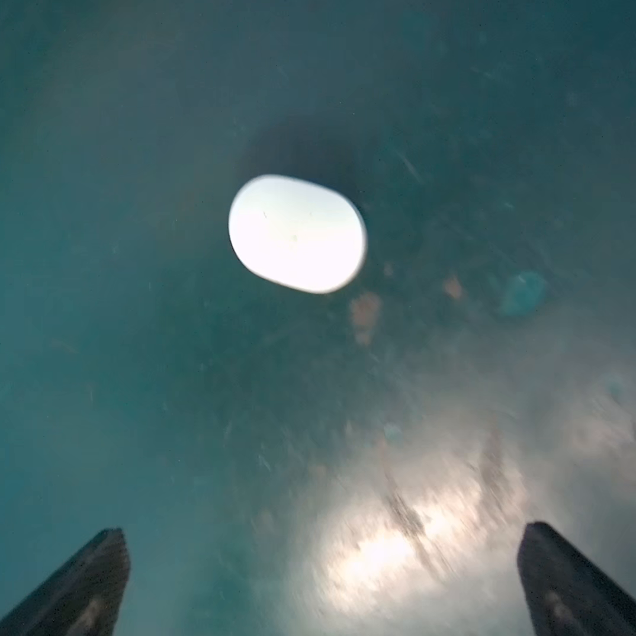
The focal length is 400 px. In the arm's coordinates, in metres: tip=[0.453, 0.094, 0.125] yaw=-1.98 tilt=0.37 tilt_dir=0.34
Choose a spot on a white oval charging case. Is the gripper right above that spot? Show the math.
White oval charging case: pixel (296, 234)
Going straight down, the gripper lands at: (364, 382)
Gap right in the image ≈ -0.026 m
Gap up in the image ≈ 0.067 m
Image right, in the arm's axes = (cos(yaw), sin(yaw)) = (cos(-1.98), sin(-1.98)) = (-0.398, -0.917)
Image up, in the arm's axes = (-sin(yaw), cos(yaw)) = (0.917, -0.398)
Move = gap right · image right + gap up · image up = -0.026 · (-0.398, -0.917) + 0.067 · (0.917, -0.398) = (0.072, -0.003) m
New position = tip + move = (0.453, 0.094) + (0.072, -0.003) = (0.525, 0.091) m
Length of the move = √(0.072² + (-0.003)²) = 0.072 m
Lined up (within 0.02 m)? 0.072 ≥ 0.02, so no
